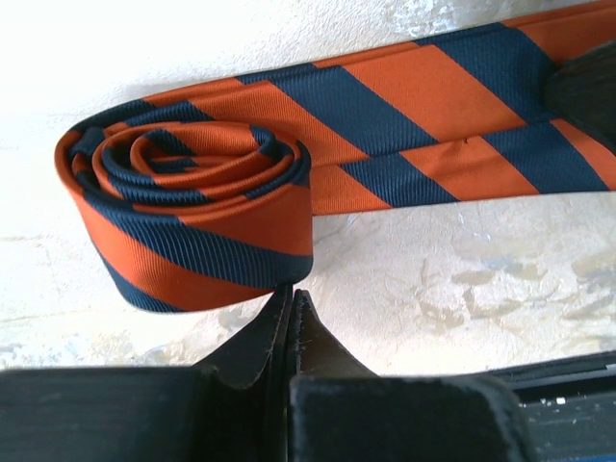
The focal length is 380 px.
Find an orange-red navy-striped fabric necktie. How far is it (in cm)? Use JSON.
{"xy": [197, 183], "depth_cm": 11.2}
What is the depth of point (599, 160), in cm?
14.1
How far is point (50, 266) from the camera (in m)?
0.18
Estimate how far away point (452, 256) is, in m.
0.17
